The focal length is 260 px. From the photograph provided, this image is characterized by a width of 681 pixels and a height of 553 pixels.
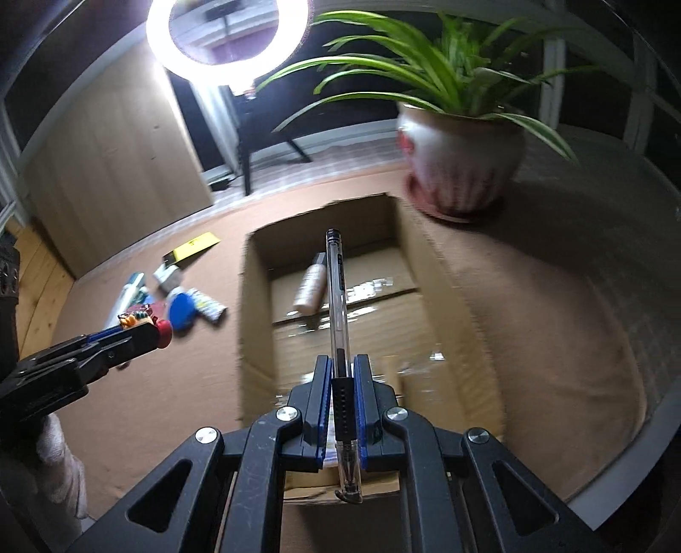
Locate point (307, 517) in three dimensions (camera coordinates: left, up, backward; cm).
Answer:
(2.9, -18.6, -16.1)

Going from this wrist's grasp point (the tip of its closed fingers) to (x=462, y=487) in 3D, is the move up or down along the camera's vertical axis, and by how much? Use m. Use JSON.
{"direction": "down", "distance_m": 0.022}

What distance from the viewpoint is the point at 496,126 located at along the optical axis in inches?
7.27

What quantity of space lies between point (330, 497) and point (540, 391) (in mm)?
202

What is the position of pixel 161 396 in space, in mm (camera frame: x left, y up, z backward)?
(217, -122, -247)

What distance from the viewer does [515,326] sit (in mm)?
223

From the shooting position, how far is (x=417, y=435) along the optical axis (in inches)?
2.75

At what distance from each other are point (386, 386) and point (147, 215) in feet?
1.977

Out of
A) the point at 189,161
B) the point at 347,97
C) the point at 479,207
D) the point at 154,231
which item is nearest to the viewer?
the point at 347,97

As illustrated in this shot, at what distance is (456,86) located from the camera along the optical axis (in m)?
0.183

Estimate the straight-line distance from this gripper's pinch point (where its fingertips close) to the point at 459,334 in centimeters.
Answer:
11.0

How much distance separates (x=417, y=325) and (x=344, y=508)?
0.180 metres

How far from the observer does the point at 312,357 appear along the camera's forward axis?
244 millimetres

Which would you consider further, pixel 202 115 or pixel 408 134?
pixel 202 115

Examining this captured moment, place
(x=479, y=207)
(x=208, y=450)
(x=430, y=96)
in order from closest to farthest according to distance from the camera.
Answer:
(x=208, y=450)
(x=430, y=96)
(x=479, y=207)

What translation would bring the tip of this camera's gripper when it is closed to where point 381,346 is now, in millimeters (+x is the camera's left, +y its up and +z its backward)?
(-36, -10, -108)

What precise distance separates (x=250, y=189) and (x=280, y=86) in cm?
23.4

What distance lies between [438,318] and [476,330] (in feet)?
0.188

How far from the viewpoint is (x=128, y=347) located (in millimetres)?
120

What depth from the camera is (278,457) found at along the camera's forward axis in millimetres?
63

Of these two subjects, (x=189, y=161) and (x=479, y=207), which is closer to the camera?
(x=479, y=207)

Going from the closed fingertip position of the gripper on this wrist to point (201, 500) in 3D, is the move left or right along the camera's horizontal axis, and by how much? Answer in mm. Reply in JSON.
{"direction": "left", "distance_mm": 36}

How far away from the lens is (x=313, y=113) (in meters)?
0.495

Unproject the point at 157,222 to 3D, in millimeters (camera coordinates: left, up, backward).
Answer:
(408, 162, -462)

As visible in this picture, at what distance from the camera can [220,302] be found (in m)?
0.311

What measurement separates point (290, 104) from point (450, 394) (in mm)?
606

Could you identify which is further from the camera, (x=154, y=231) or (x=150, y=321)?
(x=154, y=231)
